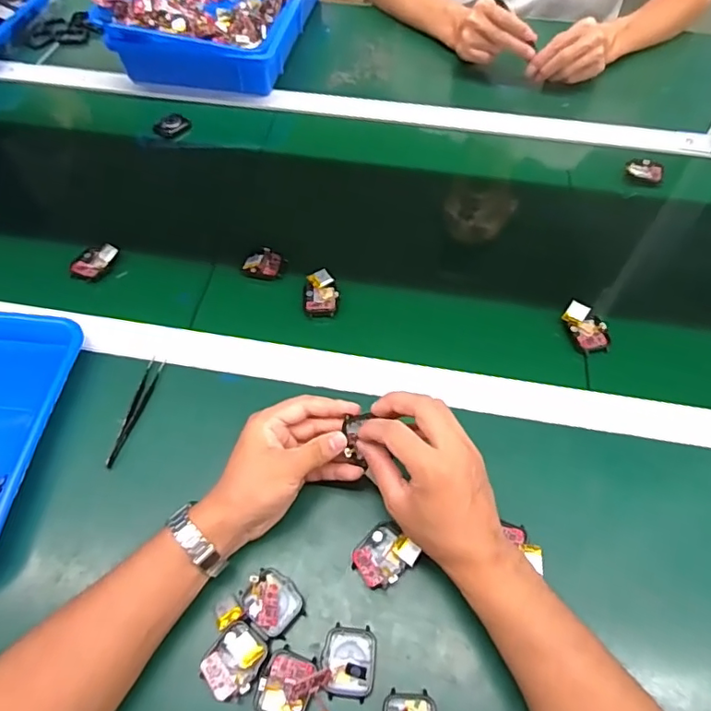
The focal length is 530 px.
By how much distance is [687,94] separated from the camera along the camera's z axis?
0.763 metres

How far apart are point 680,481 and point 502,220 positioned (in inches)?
34.66

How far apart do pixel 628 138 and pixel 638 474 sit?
488 millimetres

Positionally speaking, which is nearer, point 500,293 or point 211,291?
point 211,291

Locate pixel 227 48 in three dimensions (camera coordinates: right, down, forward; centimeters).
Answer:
(-17.1, -41.0, 71.7)

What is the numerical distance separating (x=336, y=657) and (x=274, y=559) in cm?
8.6

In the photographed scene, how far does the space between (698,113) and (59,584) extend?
3.106ft

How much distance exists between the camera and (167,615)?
0.382m

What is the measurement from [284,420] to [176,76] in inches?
23.88

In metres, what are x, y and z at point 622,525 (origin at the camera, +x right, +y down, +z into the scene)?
(0.229, 0.145, 0.454)

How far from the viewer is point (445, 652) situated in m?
0.397

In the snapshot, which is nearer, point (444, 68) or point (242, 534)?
point (242, 534)

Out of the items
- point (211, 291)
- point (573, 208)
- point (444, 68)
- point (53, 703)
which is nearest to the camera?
point (53, 703)

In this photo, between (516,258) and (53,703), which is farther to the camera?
(516,258)

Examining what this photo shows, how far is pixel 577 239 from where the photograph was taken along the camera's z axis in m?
1.174

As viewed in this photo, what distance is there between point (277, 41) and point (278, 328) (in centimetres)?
43.9

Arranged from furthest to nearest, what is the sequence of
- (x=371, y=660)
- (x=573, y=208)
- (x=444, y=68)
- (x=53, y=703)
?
1. (x=573, y=208)
2. (x=444, y=68)
3. (x=371, y=660)
4. (x=53, y=703)

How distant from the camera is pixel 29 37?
833mm

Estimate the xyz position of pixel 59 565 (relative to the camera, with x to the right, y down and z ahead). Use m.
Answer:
(-0.237, 0.169, 0.429)

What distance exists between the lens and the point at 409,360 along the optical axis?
0.596 m

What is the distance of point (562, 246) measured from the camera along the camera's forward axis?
1.204 meters

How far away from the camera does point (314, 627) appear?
1.334 ft

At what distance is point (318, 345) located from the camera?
0.582 metres
